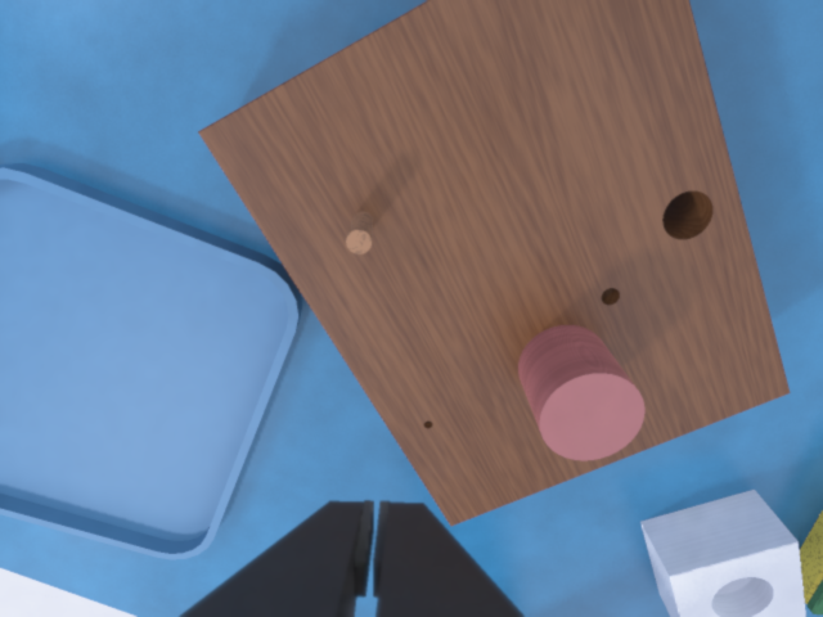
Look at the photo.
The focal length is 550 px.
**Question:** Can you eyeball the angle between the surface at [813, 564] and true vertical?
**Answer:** 0 deg

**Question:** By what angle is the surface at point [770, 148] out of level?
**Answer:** 0 deg

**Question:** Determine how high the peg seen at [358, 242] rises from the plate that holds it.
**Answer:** 2.5 centimetres

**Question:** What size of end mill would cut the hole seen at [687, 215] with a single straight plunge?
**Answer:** 1.9 centimetres

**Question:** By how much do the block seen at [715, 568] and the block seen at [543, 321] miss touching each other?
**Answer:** 9.5 centimetres

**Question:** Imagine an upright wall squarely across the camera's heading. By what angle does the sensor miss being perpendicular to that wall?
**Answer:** 24 deg

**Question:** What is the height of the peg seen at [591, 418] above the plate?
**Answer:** 3.9 centimetres

